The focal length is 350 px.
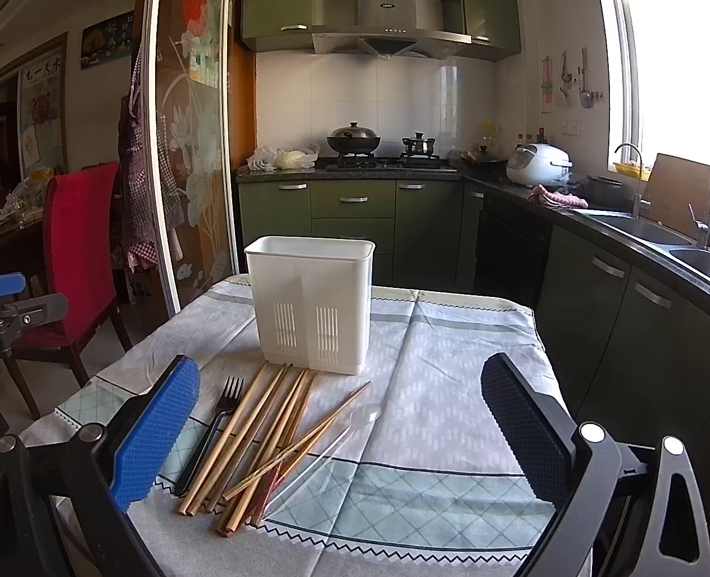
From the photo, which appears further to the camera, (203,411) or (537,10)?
(537,10)

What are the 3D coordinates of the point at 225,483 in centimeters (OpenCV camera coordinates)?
(-11.6, 18.3, 26.8)

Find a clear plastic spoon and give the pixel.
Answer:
[333,440]

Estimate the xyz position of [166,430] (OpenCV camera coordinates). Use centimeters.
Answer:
(-5.7, 4.5, 8.8)

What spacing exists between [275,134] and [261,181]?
0.604 meters

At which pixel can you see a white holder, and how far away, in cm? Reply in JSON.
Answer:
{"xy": [311, 305], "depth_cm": 38.9}

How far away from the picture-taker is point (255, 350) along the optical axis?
46.8 cm

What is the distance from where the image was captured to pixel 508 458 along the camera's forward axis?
0.296m

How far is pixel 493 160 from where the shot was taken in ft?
6.080

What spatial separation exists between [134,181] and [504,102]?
7.546ft

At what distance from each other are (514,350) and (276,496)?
37.1cm

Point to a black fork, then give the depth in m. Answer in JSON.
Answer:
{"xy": [212, 434], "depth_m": 0.323}

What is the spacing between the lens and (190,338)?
19.24 inches

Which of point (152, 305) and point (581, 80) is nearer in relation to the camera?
point (581, 80)

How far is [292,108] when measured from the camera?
2.086 metres

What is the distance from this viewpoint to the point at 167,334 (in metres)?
0.491

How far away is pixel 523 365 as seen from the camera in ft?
1.406

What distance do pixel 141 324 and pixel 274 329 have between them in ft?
5.957

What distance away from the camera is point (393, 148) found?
2.231 meters

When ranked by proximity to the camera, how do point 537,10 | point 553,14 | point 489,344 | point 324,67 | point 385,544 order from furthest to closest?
1. point 324,67
2. point 537,10
3. point 553,14
4. point 489,344
5. point 385,544
